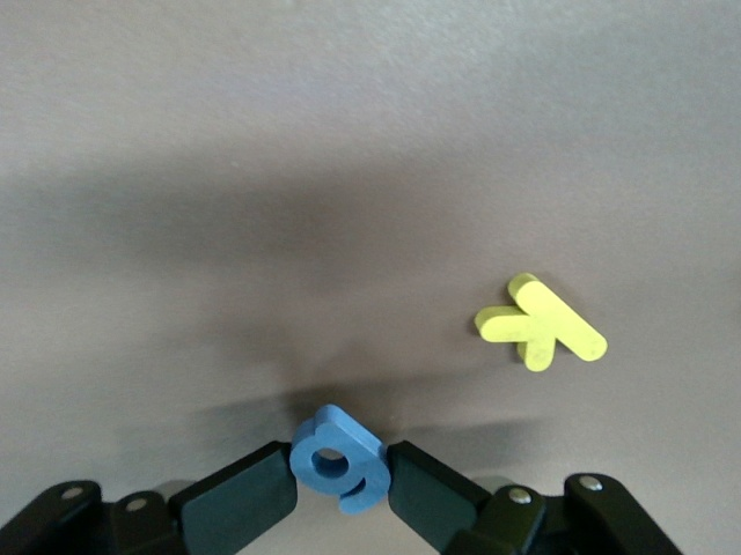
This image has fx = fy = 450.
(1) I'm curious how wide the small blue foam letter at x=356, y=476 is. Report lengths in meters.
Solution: 0.032
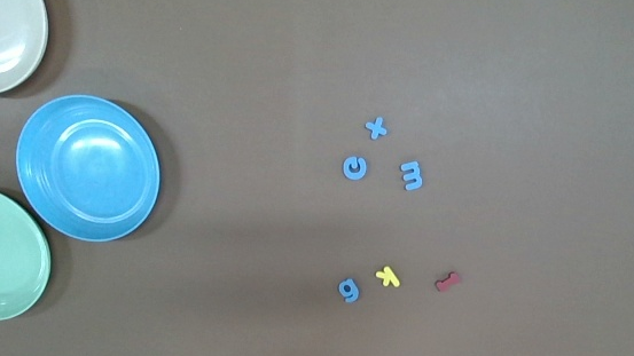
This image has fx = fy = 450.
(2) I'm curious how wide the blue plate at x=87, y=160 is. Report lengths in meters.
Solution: 0.194
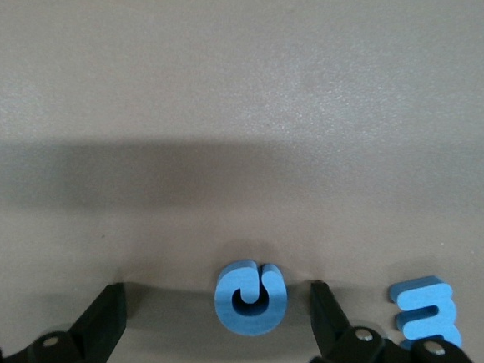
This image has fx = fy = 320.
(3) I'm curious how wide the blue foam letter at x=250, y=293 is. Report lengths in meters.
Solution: 0.031
